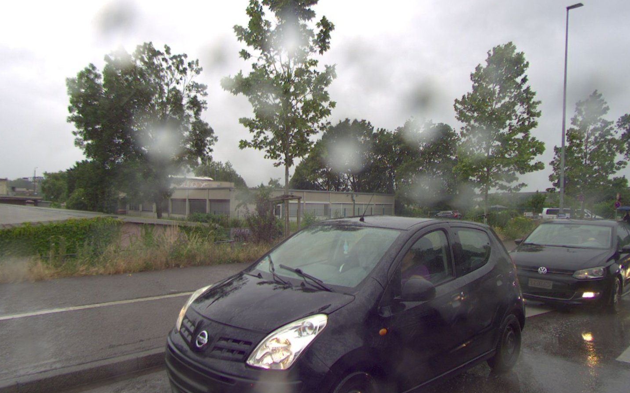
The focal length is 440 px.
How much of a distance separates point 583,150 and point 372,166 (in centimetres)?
4390

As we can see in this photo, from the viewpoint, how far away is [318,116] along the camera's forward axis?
518 inches

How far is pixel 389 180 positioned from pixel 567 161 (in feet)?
154

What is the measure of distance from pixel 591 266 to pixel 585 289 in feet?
1.17

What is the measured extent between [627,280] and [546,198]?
2811 inches

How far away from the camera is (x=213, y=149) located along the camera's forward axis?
125ft

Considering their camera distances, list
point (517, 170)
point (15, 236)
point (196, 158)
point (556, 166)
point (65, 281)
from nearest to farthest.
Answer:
1. point (65, 281)
2. point (15, 236)
3. point (517, 170)
4. point (556, 166)
5. point (196, 158)

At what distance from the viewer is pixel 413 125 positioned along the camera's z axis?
68652 millimetres

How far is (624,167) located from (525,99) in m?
12.4

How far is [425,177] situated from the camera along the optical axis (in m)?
73.5

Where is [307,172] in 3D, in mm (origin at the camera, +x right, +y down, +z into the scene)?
(-1511, -4169, 79169)

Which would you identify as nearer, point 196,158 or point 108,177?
point 108,177

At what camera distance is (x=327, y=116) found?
12542 mm

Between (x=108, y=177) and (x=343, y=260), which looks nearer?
(x=343, y=260)

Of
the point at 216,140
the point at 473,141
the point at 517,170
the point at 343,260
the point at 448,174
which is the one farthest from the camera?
the point at 448,174

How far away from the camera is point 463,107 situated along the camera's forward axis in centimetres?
2151

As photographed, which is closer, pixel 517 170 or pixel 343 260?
pixel 343 260

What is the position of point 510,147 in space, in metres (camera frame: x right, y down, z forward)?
(9.26, -2.23, 21.75)

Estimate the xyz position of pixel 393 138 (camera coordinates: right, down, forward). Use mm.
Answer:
(12184, -8844, 70618)

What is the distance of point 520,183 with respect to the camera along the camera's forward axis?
67.0ft

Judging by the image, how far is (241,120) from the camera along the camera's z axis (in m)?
13.3

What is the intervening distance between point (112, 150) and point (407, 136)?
1774 inches

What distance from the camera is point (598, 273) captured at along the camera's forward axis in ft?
22.8
